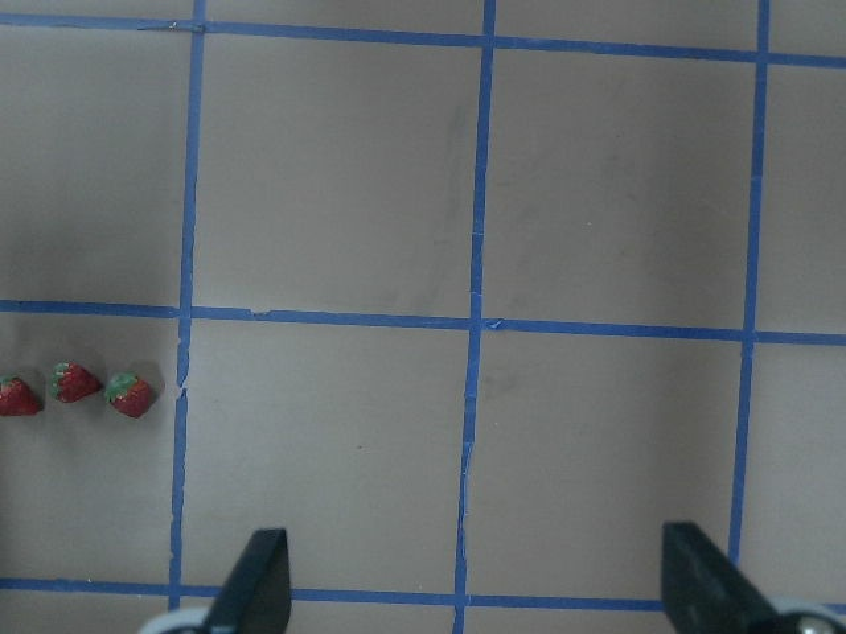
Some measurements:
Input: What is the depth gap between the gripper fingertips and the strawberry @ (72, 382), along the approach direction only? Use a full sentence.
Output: The forward distance from the fingertips along the gripper's axis to the strawberry @ (72, 382) is 32.1 centimetres.
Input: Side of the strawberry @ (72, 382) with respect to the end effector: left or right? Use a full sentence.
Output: To grasp the strawberry @ (72, 382), the jaws have to slide left.
